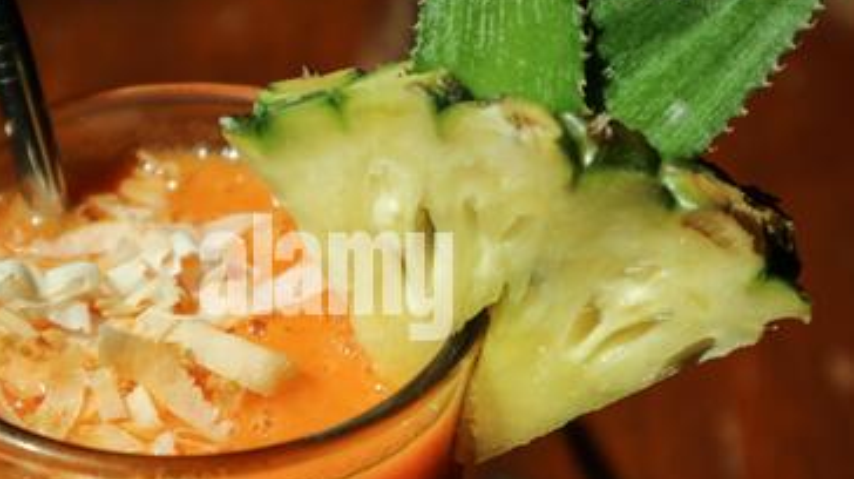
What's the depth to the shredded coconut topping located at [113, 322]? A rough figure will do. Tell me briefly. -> 34 centimetres.
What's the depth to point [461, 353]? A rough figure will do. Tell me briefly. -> 33 centimetres.
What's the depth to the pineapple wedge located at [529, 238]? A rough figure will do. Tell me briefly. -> 32 centimetres.
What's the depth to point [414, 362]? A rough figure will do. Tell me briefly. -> 34 centimetres.
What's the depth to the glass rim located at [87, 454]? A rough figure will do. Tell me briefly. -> 32 centimetres.
